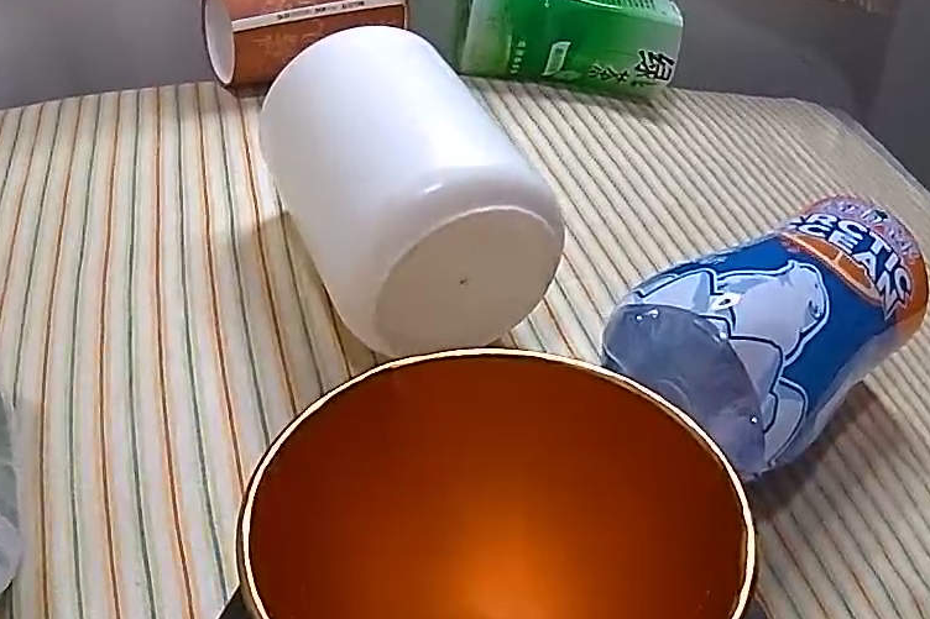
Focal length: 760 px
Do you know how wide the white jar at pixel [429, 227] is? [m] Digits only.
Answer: 0.065
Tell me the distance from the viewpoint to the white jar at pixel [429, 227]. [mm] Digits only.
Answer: 186
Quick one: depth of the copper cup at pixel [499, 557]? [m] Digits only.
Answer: 0.138
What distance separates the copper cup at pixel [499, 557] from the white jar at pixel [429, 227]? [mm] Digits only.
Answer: 88
